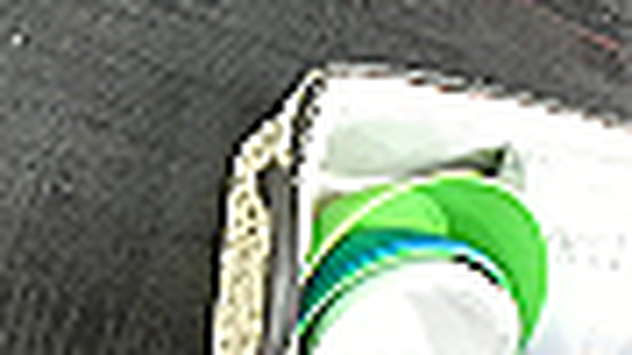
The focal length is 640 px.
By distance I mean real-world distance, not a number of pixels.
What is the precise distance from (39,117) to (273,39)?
0.702 ft

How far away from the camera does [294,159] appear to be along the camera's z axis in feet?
1.235

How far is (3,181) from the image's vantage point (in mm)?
465

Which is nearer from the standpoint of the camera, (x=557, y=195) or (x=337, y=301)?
(x=337, y=301)

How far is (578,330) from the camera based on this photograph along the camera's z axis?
1.634ft

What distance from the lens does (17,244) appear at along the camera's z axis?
45.7cm

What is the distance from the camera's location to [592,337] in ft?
1.649

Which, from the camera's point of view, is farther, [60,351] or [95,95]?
[95,95]

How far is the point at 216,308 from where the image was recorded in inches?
18.84

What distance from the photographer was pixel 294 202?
12.78 inches

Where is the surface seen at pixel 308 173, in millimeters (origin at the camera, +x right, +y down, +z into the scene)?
(-4, -2, 373)

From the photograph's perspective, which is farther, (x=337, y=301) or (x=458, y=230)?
(x=458, y=230)

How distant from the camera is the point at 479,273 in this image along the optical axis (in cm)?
41.4

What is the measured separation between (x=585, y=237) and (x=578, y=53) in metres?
0.345

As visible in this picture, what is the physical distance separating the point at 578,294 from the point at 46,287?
40.3 centimetres

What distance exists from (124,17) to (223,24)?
0.085 meters

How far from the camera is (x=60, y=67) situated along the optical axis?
0.504 m

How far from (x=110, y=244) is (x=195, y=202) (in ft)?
0.243

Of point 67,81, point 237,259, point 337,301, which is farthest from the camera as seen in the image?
point 67,81

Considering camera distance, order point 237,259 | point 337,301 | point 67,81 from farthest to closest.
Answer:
point 67,81 → point 237,259 → point 337,301

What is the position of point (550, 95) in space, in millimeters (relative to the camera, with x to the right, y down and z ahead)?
(267, -92, 717)

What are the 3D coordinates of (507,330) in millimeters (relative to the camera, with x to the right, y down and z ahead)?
(130, 104, 423)

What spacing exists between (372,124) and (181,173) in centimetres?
16.5
